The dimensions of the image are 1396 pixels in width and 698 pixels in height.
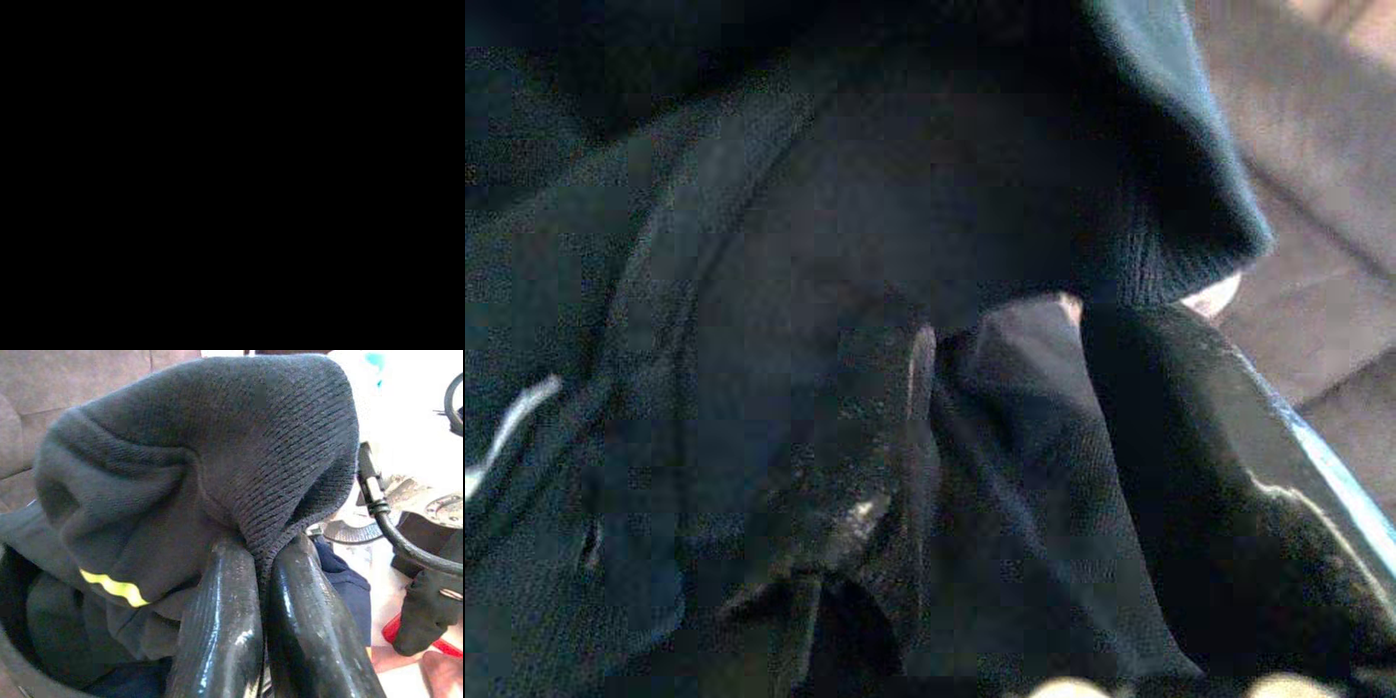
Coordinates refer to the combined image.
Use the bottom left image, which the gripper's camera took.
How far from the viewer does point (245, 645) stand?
0.167 feet

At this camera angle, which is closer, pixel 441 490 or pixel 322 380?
pixel 322 380

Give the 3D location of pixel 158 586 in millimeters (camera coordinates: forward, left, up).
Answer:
(118, 31, -25)

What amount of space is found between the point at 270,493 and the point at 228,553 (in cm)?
1.8

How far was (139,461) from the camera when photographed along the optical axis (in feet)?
0.30

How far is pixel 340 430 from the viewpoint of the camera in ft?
0.23

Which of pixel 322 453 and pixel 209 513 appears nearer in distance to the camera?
pixel 322 453

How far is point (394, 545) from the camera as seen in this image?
135mm

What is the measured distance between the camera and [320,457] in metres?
0.07

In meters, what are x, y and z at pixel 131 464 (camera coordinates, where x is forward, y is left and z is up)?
(0.092, 0.033, 0.019)

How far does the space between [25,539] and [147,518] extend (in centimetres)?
17.6

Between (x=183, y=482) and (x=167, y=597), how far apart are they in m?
0.05

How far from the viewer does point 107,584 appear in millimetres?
121

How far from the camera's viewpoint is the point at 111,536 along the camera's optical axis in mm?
109

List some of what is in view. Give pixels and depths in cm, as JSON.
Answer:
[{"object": "dark knitted garment", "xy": [181, 473], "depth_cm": 9.5}]

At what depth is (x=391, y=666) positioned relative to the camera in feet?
2.89

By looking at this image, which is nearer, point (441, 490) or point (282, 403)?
point (282, 403)

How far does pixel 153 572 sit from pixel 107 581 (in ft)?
0.07
